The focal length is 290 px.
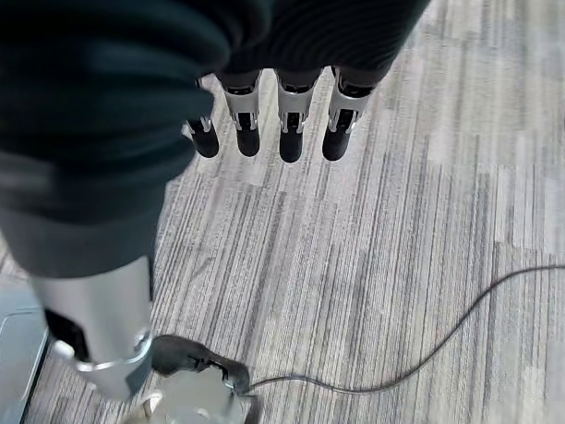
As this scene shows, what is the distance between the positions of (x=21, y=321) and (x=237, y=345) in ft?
1.083

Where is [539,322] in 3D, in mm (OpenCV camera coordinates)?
(464, 201, 542)

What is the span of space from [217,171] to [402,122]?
0.398 meters

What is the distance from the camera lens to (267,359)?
0.506 metres

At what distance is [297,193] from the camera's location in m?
0.583

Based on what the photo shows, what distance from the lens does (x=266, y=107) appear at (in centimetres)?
62.9

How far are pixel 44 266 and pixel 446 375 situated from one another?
62.9 centimetres

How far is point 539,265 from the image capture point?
22.51 inches

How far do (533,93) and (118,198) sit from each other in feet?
2.815

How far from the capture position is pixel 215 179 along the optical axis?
0.579 metres

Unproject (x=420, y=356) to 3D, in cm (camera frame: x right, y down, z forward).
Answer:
(24.4, 25.5, 52.3)

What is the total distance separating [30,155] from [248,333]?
0.518m

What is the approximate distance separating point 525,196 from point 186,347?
0.706 m

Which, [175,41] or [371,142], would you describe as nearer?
[175,41]

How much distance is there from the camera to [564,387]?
514 millimetres

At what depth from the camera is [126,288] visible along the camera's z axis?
0.069m

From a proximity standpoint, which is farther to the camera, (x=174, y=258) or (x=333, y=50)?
(x=174, y=258)

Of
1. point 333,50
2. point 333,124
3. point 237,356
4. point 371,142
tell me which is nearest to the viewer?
point 333,50

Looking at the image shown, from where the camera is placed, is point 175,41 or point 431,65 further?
point 431,65

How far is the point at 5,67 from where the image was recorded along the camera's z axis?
0.139ft

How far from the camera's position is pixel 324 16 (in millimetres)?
77

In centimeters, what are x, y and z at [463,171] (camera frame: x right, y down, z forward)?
(36.2, -8.0, 61.0)

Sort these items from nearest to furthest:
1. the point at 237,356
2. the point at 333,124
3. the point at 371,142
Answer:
the point at 333,124, the point at 237,356, the point at 371,142
